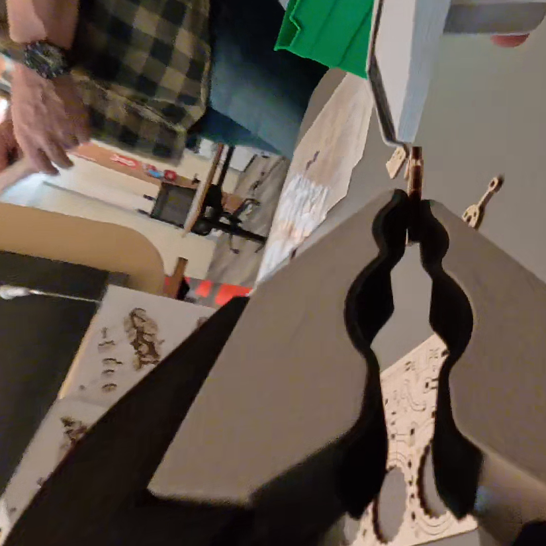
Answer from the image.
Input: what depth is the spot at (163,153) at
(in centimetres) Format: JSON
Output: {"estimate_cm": 99.6}
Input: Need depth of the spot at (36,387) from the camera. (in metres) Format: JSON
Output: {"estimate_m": 0.457}
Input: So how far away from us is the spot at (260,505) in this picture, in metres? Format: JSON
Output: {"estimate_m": 0.067}
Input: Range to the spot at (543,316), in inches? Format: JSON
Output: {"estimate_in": 3.3}
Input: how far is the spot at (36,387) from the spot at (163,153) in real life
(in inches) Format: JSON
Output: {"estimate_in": 24.1}
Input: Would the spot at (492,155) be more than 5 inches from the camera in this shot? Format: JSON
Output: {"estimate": true}
